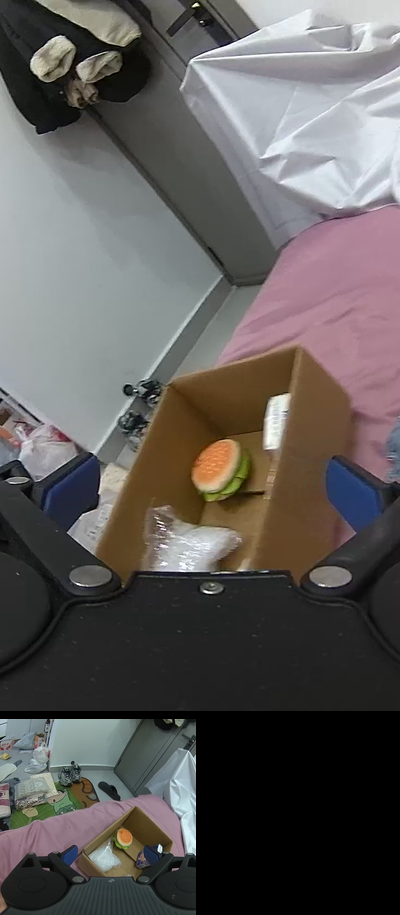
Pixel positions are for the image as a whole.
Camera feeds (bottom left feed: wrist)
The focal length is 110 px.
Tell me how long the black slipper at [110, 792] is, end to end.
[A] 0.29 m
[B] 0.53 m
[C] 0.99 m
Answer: [A] 0.29 m
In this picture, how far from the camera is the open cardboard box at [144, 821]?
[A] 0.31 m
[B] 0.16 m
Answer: [A] 0.31 m
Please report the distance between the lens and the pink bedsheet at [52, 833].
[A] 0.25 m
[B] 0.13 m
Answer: [A] 0.25 m
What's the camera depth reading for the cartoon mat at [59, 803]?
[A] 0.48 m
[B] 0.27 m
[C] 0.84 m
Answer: [C] 0.84 m
